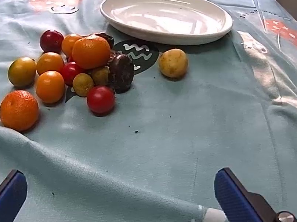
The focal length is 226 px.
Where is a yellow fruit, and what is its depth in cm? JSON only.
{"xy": [172, 63], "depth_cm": 27.4}
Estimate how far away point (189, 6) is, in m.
0.467
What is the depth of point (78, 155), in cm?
20.3
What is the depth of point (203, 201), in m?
0.164
